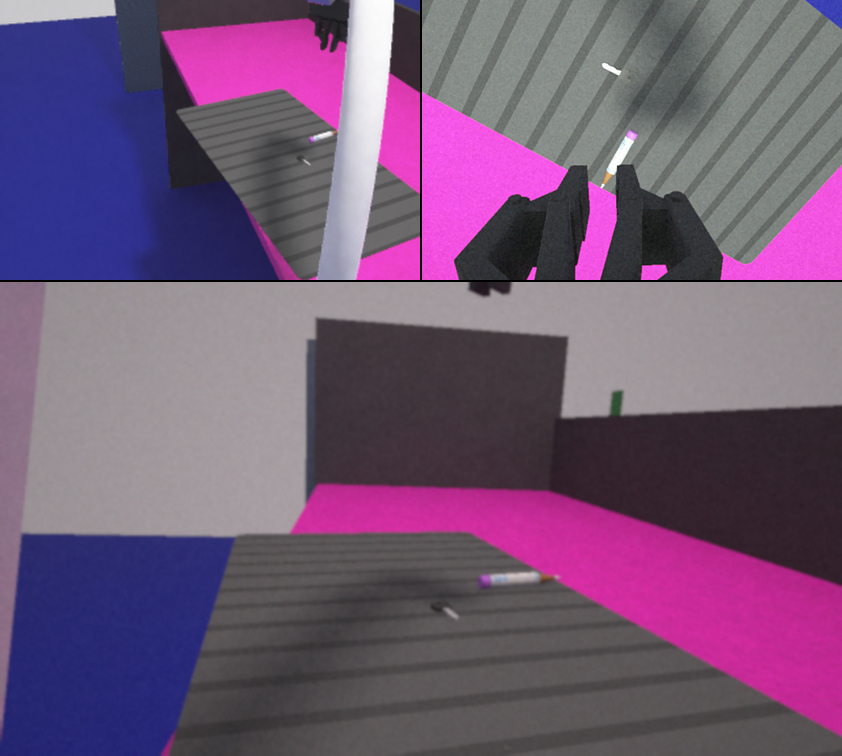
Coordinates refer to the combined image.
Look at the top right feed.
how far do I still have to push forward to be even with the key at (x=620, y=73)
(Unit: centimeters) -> It's 28.5 cm.
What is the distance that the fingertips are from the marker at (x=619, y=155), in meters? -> Close to 0.293 m.
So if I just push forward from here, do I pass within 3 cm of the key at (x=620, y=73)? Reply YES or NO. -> YES.
